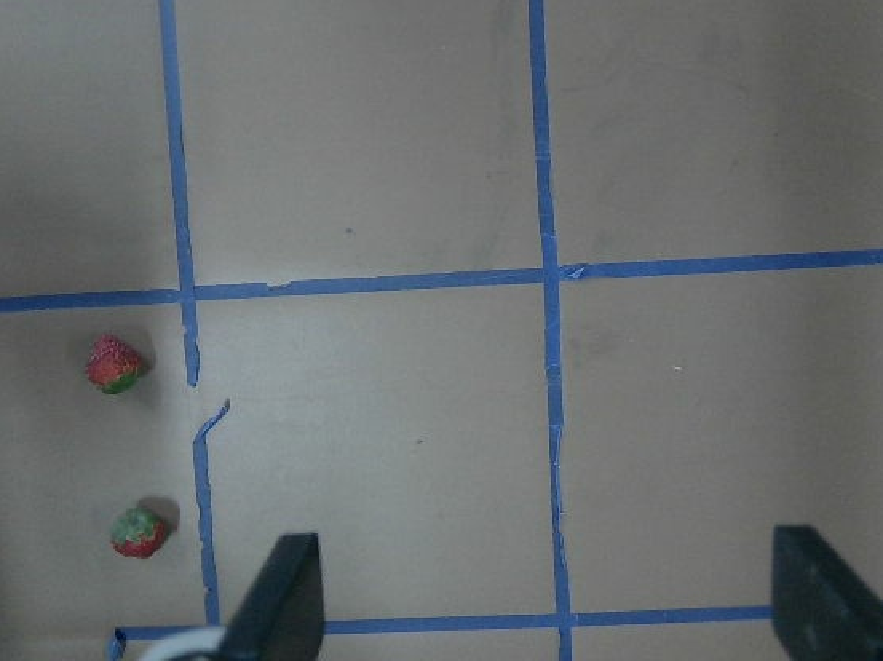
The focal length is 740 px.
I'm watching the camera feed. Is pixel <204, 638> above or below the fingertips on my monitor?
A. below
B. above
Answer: A. below
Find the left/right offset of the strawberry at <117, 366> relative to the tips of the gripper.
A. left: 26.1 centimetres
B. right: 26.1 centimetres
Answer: A. left: 26.1 centimetres
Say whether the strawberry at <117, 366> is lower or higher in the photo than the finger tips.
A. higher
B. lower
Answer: A. higher
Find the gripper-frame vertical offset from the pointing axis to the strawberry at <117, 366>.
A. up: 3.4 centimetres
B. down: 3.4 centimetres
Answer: B. down: 3.4 centimetres
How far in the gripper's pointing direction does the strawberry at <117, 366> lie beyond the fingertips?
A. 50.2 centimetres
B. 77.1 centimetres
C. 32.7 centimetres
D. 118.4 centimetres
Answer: C. 32.7 centimetres
